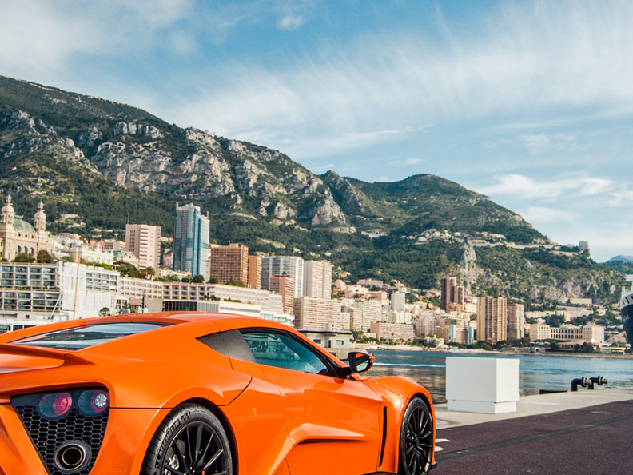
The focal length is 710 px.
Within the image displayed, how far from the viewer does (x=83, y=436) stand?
9.59ft

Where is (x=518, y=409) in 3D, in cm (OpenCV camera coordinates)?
(355, 306, 1286)

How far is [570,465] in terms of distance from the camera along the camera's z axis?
6.58m

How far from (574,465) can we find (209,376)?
14.7 ft

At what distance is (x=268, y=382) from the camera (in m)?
3.89

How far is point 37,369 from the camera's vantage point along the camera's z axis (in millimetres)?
3026

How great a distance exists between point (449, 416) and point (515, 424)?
1.18 metres

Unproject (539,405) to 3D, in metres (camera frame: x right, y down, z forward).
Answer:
(4.12, 3.15, 13.54)

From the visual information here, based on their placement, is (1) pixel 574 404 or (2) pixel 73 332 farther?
(1) pixel 574 404

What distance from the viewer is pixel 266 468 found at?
3.68 m

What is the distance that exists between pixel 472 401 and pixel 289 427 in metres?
8.90

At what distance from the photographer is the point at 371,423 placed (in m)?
4.74

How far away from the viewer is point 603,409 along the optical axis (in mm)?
13582

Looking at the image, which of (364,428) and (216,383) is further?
(364,428)

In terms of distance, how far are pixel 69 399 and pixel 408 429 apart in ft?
9.52

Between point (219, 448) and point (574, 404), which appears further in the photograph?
point (574, 404)

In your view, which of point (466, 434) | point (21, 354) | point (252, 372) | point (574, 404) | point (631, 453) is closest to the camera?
point (21, 354)

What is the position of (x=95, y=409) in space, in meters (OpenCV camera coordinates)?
(-0.94, 0.73, 2.94)

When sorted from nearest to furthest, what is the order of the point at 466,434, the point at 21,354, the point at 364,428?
1. the point at 21,354
2. the point at 364,428
3. the point at 466,434

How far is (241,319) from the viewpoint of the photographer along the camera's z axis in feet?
13.9

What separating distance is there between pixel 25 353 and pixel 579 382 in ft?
66.3

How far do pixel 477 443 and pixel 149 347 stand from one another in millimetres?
5607

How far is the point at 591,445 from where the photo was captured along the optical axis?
8183 mm
